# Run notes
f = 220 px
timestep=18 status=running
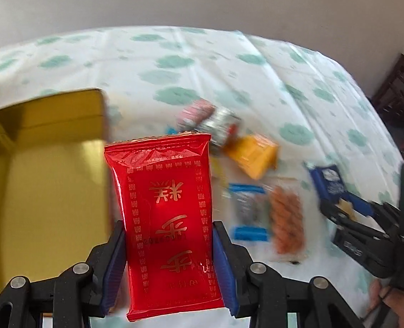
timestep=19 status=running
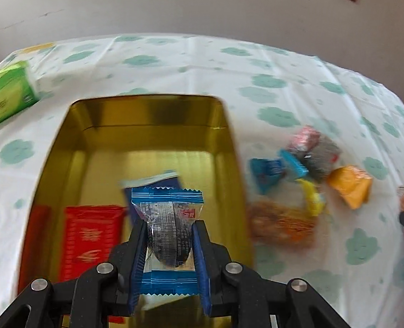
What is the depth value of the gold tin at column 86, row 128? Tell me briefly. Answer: It's roughly 0.242 m from the lens.
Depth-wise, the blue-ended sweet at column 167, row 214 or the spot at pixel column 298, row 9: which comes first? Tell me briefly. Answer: The blue-ended sweet at column 167, row 214 is nearer the lens.
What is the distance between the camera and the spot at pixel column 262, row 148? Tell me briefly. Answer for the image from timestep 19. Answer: I'd say 0.269 m.
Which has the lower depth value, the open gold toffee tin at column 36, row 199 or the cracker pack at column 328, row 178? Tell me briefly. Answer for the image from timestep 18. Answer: I'd say the open gold toffee tin.
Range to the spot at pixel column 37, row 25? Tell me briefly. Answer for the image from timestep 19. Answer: Somewhere near 0.833 m.
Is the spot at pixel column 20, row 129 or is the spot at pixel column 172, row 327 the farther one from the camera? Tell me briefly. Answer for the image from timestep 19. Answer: It would be the spot at pixel column 20, row 129.
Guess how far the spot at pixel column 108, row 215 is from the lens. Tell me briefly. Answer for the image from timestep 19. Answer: The depth is 0.181 m.
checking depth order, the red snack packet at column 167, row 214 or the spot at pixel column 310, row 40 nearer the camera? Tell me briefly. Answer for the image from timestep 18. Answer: It's the red snack packet at column 167, row 214.
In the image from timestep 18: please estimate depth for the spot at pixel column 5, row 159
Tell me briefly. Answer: Estimated at 0.199 m.
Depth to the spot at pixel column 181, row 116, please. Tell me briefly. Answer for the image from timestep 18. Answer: It's about 0.252 m away.
